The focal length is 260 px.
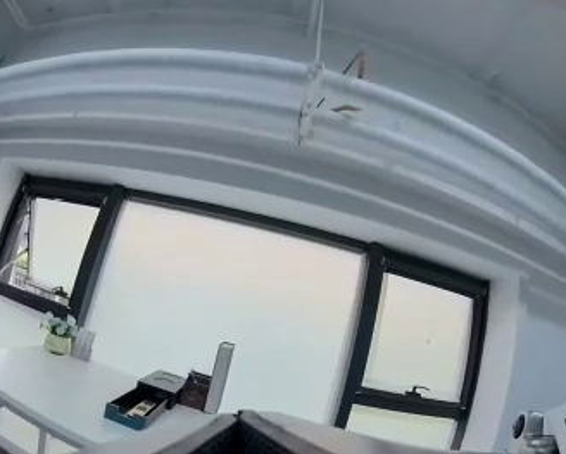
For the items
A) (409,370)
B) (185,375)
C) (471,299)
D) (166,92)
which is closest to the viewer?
(166,92)

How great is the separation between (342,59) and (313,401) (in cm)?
206.7

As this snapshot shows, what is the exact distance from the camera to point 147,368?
119.6 cm

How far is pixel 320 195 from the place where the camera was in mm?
1352

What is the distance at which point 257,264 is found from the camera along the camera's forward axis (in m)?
1.515

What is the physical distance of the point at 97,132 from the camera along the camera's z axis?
1358 millimetres

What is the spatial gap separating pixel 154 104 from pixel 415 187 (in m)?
1.357

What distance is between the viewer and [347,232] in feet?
5.022

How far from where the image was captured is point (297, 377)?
1.303 m

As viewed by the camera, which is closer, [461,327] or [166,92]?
[166,92]

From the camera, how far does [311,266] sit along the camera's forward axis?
1.556 meters

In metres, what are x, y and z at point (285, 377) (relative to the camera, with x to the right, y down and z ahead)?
(0.037, 0.825, 1.294)

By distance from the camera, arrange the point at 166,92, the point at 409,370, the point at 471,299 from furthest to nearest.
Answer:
the point at 471,299, the point at 409,370, the point at 166,92

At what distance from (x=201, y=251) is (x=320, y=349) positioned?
0.910m

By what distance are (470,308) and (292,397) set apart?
1.344m

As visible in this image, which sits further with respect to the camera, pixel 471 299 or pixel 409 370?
pixel 471 299

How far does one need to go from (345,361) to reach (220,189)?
117.2 cm

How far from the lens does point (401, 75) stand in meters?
1.642

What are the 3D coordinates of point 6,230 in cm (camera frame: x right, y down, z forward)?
(-198.6, -10.1, 129.1)

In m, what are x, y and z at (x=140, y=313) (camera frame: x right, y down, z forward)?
(-0.828, 0.483, 1.310)

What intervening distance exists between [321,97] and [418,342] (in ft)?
4.725

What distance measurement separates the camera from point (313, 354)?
4.471 feet

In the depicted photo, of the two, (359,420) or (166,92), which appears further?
(359,420)
